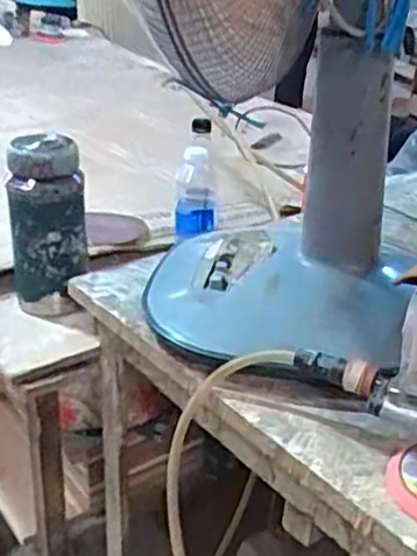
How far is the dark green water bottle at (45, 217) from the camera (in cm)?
93.7
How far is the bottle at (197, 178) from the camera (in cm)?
102.8
